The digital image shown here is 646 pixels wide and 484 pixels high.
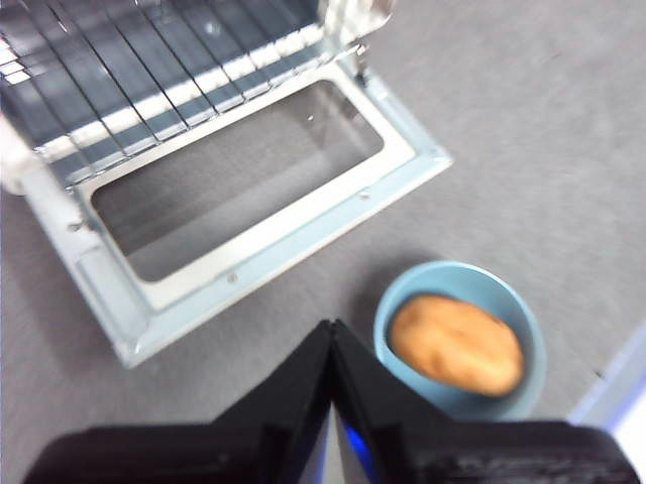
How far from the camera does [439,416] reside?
7.9cm

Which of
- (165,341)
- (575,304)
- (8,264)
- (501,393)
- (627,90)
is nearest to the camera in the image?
(165,341)

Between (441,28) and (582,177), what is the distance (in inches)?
8.52

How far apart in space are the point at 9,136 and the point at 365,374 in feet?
0.983

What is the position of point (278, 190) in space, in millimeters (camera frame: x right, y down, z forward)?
(-46, -47, 403)

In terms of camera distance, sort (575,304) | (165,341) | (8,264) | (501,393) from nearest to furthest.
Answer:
(165,341) → (501,393) → (8,264) → (575,304)

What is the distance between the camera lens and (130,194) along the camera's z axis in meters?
0.381

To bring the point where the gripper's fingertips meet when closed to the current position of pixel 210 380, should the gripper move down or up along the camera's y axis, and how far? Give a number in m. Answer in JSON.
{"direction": "down", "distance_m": 0.072}

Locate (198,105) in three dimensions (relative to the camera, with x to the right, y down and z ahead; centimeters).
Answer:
(-10.8, -11.2, 37.4)

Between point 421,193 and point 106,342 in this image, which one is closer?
point 106,342

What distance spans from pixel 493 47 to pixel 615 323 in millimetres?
308

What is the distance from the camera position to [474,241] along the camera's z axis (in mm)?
414

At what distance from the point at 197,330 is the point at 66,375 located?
0.093 m

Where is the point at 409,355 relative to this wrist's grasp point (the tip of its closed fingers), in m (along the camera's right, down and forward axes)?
(0.056, 0.052, 0.207)

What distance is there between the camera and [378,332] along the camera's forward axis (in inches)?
13.23

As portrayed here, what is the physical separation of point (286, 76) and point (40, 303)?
0.264 metres

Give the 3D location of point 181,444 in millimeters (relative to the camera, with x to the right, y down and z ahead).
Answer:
(-18, 24, 55)

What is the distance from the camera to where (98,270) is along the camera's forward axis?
311 millimetres

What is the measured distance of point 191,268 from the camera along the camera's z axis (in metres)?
0.321

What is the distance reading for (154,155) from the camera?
35.5 centimetres

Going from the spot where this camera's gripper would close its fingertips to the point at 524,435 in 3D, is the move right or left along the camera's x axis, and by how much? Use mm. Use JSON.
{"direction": "right", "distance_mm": 22}

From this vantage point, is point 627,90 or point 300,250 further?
point 627,90

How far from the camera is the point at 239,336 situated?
35.4cm

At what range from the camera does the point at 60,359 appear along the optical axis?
32.9cm

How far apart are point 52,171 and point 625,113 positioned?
0.553 metres

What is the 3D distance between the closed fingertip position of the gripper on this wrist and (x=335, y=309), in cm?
25.1
